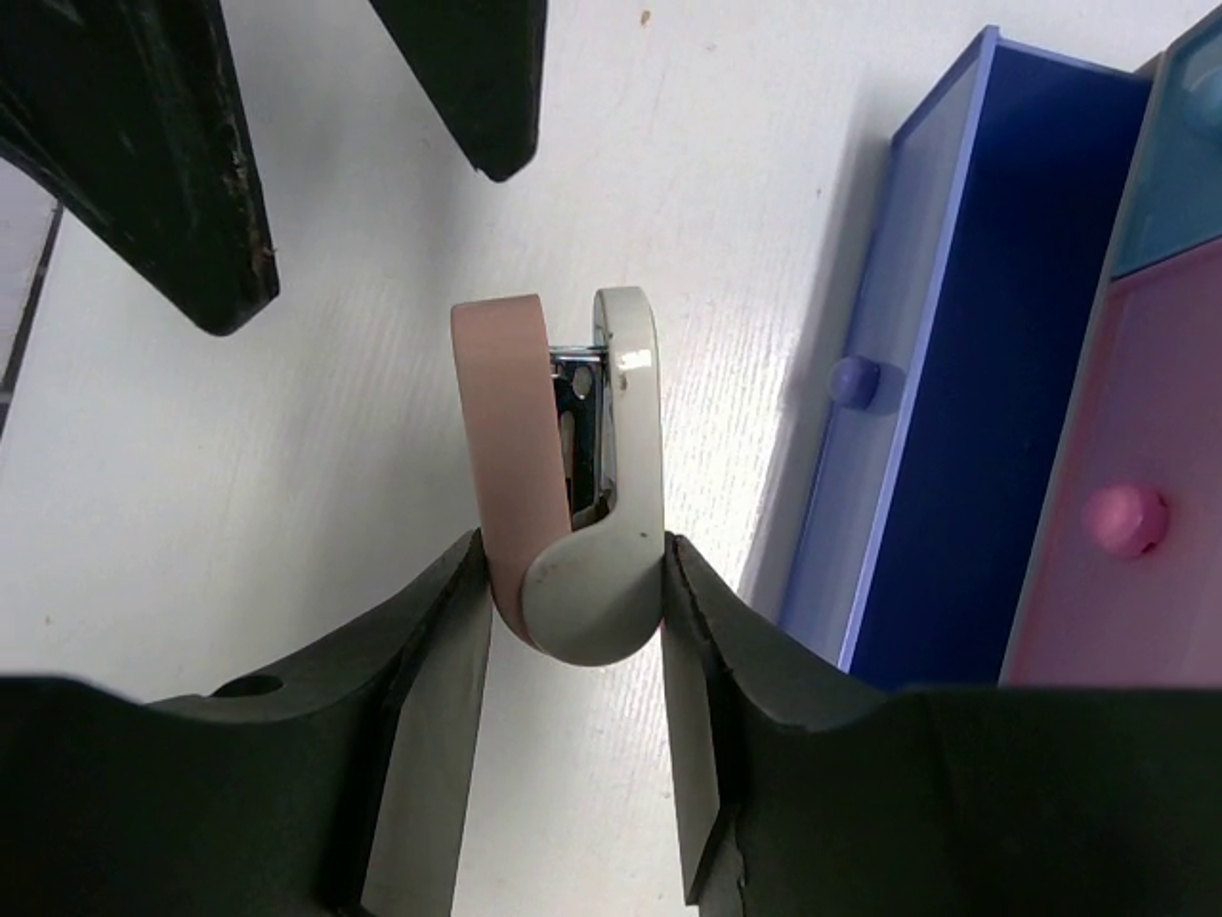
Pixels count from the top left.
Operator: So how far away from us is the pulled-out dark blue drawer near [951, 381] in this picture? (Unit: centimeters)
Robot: 30.6cm.
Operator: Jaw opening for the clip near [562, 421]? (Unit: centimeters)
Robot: 3.1cm.
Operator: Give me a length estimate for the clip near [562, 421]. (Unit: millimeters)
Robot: 56mm.
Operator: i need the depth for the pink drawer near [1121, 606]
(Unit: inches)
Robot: 7.1in.
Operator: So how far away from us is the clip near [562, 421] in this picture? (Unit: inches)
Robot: 5.1in.
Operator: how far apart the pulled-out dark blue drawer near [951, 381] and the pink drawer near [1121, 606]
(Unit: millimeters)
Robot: 143mm.
